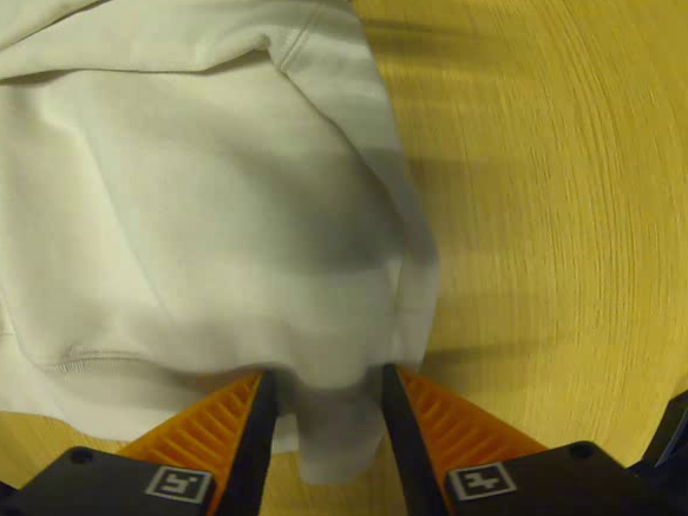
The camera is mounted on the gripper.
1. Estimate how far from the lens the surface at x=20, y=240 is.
Around 113 mm.
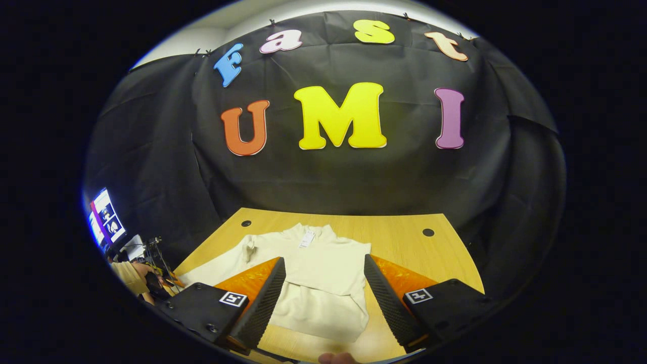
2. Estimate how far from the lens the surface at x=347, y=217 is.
Around 776 mm.
